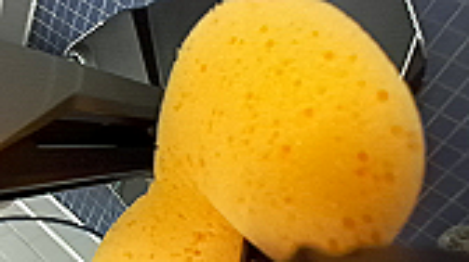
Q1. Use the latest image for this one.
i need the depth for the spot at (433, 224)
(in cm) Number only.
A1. 60.6

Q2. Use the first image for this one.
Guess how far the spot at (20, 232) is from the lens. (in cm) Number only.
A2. 88.1

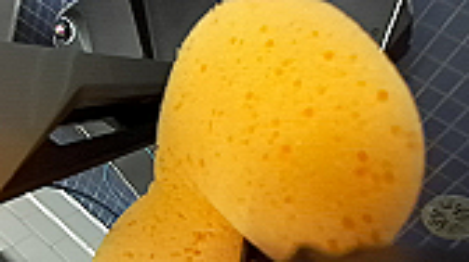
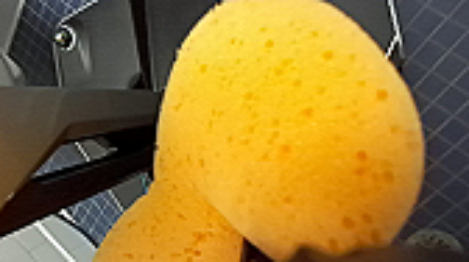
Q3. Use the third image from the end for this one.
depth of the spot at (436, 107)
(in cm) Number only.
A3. 55.9

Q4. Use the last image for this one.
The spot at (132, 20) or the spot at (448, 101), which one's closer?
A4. spot at (132, 20)

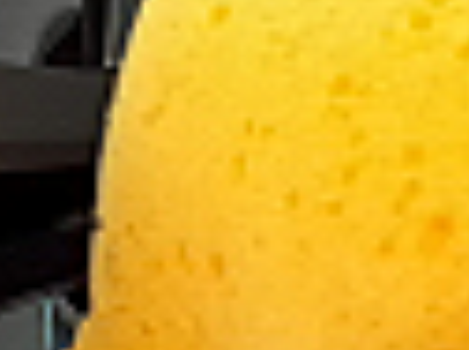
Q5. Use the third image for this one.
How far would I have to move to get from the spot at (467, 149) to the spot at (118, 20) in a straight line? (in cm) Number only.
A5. 82.9

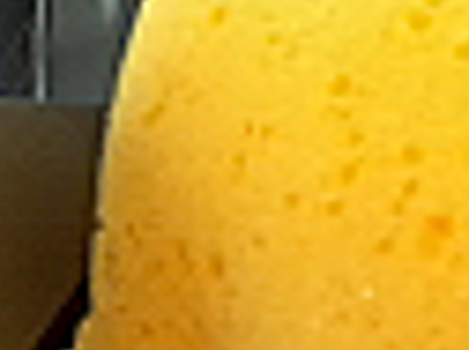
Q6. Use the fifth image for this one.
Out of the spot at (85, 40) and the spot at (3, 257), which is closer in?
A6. spot at (3, 257)

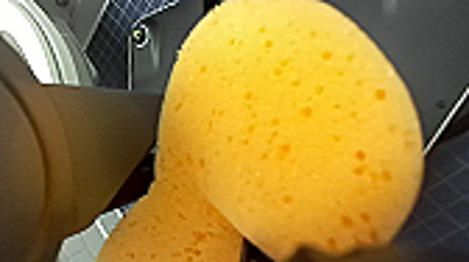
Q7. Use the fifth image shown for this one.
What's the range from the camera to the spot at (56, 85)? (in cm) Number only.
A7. 62.9

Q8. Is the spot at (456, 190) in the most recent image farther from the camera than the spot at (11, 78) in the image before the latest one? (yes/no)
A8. No.

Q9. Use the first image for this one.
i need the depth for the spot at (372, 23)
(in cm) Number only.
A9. 33.0

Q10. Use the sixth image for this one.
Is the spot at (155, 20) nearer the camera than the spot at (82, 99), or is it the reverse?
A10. spot at (82, 99)

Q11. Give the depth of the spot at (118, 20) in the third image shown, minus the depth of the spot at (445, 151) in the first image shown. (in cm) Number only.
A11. -7.8

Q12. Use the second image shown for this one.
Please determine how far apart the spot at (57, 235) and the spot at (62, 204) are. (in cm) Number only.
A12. 14.6

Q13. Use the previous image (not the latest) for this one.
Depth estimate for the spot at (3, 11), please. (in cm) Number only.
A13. 110.0

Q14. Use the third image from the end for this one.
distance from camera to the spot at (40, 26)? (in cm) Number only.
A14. 50.2

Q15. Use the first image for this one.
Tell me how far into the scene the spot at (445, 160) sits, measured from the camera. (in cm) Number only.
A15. 57.3

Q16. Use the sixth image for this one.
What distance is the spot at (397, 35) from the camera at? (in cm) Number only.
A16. 35.0

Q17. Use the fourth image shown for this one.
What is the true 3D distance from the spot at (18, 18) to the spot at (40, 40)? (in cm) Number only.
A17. 3.1

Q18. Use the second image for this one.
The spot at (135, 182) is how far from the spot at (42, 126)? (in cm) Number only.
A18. 41.6

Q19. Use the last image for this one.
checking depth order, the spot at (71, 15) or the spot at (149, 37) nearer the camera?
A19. spot at (149, 37)

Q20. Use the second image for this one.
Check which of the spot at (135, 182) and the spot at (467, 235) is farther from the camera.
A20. spot at (467, 235)

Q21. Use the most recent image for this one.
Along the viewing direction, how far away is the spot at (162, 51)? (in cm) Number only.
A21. 56.5

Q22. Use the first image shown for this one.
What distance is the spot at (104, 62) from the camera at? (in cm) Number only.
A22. 51.3

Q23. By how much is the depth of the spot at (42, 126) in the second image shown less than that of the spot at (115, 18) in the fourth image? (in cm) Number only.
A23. 37.7

